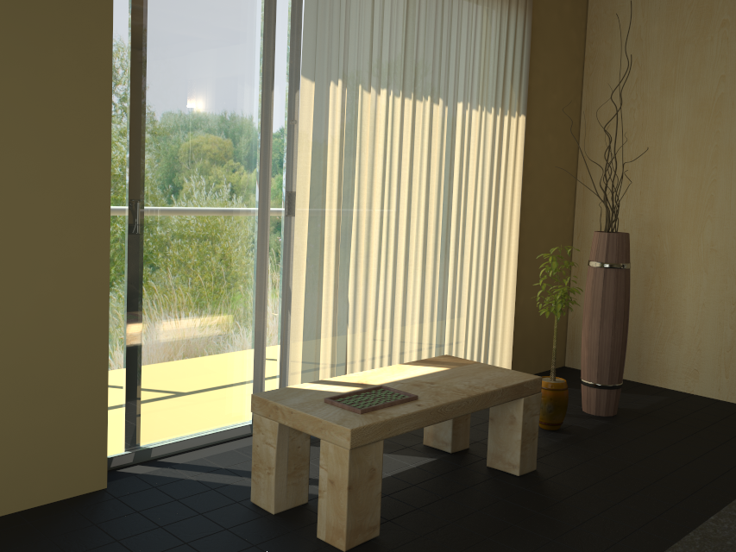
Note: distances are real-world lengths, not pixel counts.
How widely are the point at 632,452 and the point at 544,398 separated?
47 cm

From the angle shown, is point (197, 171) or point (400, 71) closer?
point (197, 171)

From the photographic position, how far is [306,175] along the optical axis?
3351mm

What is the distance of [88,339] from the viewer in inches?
109

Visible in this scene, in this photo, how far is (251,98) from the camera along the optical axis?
11.0ft

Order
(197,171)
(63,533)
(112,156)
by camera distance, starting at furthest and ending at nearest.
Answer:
(197,171)
(112,156)
(63,533)

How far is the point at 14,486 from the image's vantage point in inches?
104

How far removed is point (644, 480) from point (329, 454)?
1.47 metres

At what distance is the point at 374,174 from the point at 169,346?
1.24 m

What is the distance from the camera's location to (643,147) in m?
4.74

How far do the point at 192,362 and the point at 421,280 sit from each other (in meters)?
1.30

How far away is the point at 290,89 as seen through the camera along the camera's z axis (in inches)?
139

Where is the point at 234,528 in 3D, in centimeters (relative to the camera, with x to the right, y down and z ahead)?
(-45, 85, 260)

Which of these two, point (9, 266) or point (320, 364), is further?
point (320, 364)

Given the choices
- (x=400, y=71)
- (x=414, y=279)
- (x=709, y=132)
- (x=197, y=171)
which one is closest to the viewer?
(x=197, y=171)

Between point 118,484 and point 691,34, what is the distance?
12.9 feet

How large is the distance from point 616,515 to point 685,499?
367 mm

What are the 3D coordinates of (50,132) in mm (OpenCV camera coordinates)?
(-1074, -486, 2584)

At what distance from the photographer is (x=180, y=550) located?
2431 millimetres

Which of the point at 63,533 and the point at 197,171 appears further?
the point at 197,171

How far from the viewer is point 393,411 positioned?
2622mm

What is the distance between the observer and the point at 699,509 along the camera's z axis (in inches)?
114

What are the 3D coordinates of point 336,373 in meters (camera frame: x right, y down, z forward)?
(-0.15, 0.46, 3.63)
